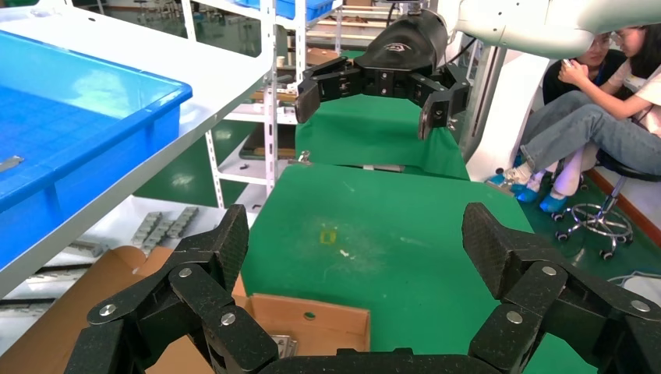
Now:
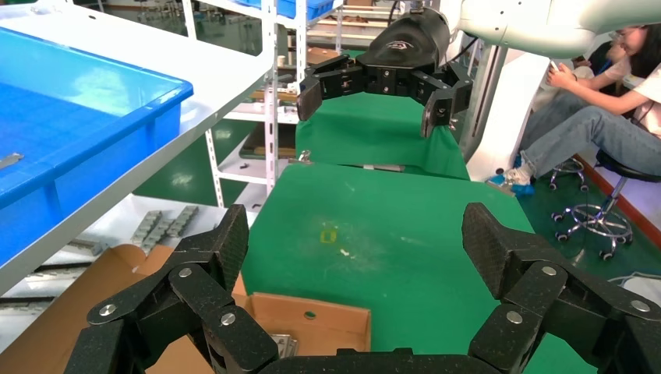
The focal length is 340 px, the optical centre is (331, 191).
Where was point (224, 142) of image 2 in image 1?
[224, 142]
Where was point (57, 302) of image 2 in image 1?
[58, 303]
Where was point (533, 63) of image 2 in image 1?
[532, 63]
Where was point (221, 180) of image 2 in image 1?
[221, 181]
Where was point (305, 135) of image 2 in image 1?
[305, 136]
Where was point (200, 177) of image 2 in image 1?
[200, 178]
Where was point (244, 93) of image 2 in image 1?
[243, 94]
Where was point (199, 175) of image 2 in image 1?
[199, 176]
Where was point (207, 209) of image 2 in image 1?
[207, 210]
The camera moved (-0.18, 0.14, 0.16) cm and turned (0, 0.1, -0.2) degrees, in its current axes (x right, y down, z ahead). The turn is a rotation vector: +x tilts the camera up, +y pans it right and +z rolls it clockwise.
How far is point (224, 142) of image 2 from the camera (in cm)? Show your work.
In image 1: (224, 142)
Lens distortion: small
Without the rotation = (224, 142) rotated by (0, -0.1, 0.2) degrees = (224, 142)
Shift in x = 224 − 224 = 0 px, too small to triangulate
Depth ≈ 263.9 cm
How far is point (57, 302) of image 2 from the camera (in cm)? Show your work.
In image 1: (58, 303)
Lens distortion: small
Without the rotation = (58, 303) rotated by (0, -0.1, 0.2) degrees = (57, 302)
Shift in x = 57 − 57 = 0 px, too small to triangulate
Depth ≈ 41.2 cm
